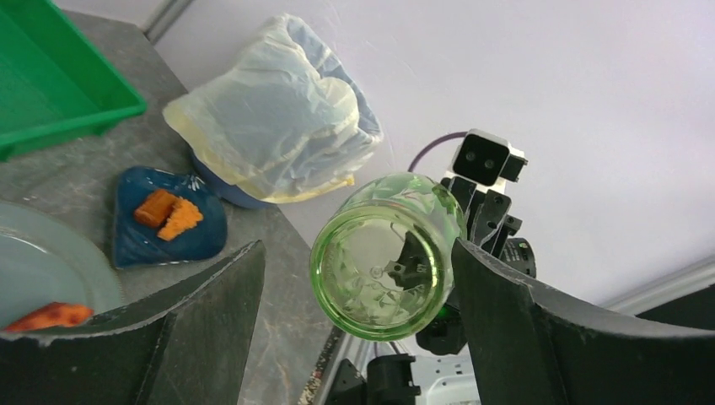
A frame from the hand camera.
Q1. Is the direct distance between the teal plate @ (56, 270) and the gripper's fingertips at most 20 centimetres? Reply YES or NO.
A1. NO.

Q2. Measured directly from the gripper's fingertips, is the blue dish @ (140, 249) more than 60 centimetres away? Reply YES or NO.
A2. NO.

